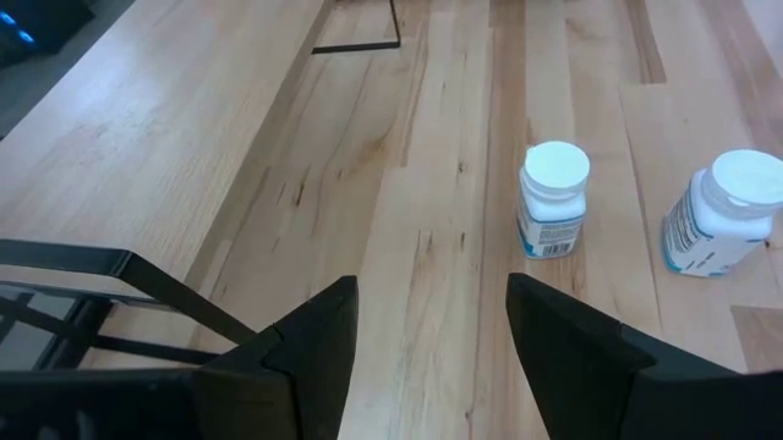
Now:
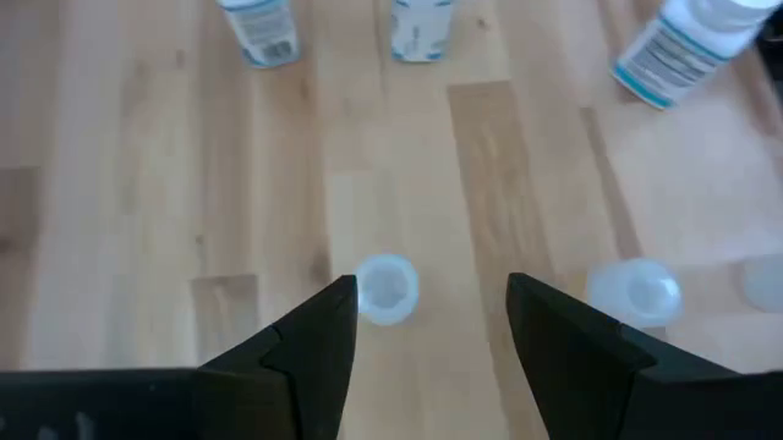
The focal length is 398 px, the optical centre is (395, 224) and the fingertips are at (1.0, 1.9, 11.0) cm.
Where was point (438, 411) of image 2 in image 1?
out of view
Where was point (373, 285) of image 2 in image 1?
out of view
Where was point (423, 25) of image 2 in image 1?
[719, 251]
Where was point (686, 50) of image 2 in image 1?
out of view
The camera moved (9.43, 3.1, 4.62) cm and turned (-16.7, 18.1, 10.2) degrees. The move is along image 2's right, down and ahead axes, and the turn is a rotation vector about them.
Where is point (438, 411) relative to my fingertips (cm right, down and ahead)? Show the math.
In image 1: out of view, so can't triangulate
Depth: about 21.8 cm
Right of the camera = (x - centre x) * depth / focal length = (438 - 395) * 21.8 / 398 = 2.4 cm
Down from the camera = (y - centre y) * depth / focal length = (411 - 224) * 21.8 / 398 = 10.2 cm
Offset = (right, down, depth) - fingertips = (2.4, 10.2, 21.8) - (1.0, 1.9, 11.0) = (1.4, 8.3, 10.8) cm
Is that point where the fingertips would close? no
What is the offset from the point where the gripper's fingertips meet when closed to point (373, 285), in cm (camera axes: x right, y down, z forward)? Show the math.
In image 1: out of view, so can't triangulate
Depth: about 17.5 cm
Right of the camera = (x - centre x) * depth / focal length = (373 - 395) * 17.5 / 398 = -1.0 cm
Down from the camera = (y - centre y) * depth / focal length = (285 - 224) * 17.5 / 398 = 2.7 cm
Offset = (right, down, depth) - fingertips = (-1.0, 2.7, 17.5) - (1.0, 1.9, 11.0) = (-2.0, 0.8, 6.5) cm
Is that point where the fingertips would close? no
